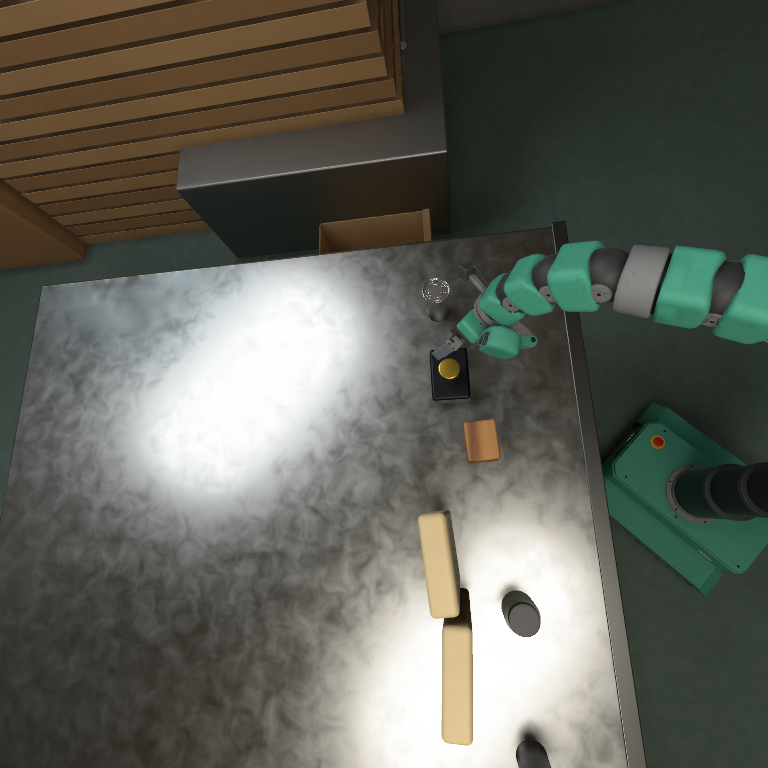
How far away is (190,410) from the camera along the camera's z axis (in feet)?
4.438

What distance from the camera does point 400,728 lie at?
106.3cm

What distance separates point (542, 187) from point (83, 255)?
244.7 cm

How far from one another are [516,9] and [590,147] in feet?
2.979

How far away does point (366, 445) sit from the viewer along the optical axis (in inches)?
48.91

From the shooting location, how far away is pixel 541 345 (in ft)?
4.048

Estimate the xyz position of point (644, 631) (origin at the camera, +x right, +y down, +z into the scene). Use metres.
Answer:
(0.958, 0.910, 1.696)

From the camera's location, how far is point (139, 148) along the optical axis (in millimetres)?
1909

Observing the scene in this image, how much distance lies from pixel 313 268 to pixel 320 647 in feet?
3.405

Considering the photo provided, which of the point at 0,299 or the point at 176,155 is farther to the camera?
the point at 0,299

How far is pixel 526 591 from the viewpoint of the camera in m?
1.092

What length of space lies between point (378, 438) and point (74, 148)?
1806 millimetres

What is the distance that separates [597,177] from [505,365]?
148.9 centimetres

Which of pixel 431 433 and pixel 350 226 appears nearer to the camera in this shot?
pixel 431 433

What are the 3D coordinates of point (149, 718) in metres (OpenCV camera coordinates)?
(-0.588, 0.839, 1.157)

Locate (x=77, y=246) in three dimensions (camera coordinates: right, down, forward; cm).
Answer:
(-166.1, -74.5, 250.0)

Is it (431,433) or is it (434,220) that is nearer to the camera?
(431,433)

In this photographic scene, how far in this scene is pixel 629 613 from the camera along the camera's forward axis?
5.634ft

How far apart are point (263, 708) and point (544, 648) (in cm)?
68.8

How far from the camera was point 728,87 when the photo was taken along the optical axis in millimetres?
2188

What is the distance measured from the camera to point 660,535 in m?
1.650

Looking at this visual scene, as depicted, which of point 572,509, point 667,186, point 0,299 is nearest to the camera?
point 572,509

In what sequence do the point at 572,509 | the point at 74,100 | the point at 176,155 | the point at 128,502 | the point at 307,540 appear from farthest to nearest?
the point at 176,155
the point at 74,100
the point at 128,502
the point at 307,540
the point at 572,509
